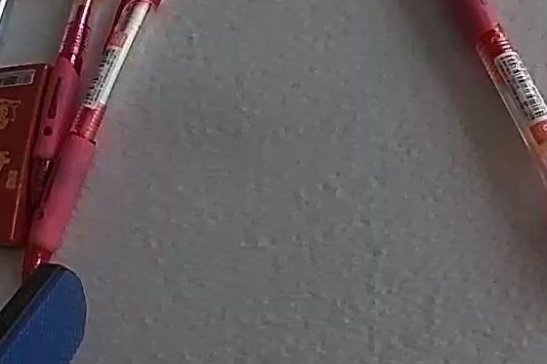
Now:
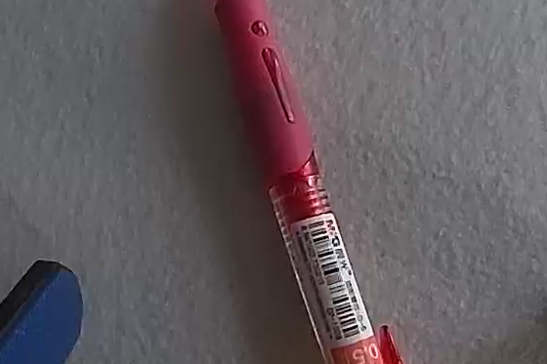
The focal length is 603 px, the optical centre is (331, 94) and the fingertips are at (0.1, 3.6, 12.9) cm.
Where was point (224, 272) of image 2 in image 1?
[453, 103]
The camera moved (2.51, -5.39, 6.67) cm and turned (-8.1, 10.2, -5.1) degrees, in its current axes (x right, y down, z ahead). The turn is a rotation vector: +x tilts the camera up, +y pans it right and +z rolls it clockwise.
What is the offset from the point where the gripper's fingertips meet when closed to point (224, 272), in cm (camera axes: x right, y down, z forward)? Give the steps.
Match in image 1: (453, 103)
Lens distortion: small
With the camera's turn undone = (453, 103) rotated by (8.1, -10.2, 5.1) degrees = (347, 24)
Parallax in y = 24 − 272 = -248 px
Pixels from centre = 24 − 94 = -70 px
Depth = (focal length × move down − pixels from centre × move ahead) / parallax = (603 × (-5.39) − (-70) × 6.67) / (-248) = (-3250.17 − (-466.9)) / (-248) = -2783.27 / (-248) = 11.2 cm
Right of the camera = (x − centre x) × depth / focal length = (224 − 331) × 11.2 / 603 = -2.0 cm
Down from the camera = (y − centre y) × depth / focal length = (272 − 94) × 11.2 / 603 = 3.3 cm
Offset = (right, down, depth) − fingertips = (-2.0, 3.3, 11.2) − (0.1, 3.6, 12.9) = (-2.1, -0.3, -1.7) cm
Between the fingers? maybe
